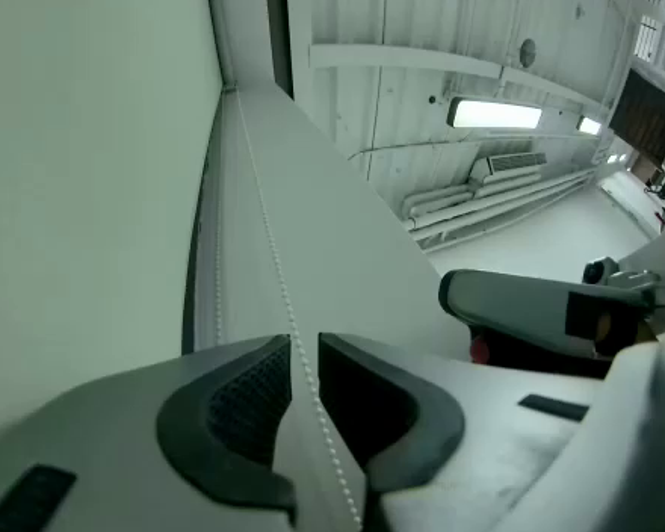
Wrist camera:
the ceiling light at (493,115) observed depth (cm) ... 127.2
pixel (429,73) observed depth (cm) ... 122.3
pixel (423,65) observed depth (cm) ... 97.8
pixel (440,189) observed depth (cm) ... 219.7
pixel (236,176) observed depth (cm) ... 31.9
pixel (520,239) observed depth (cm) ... 246.6
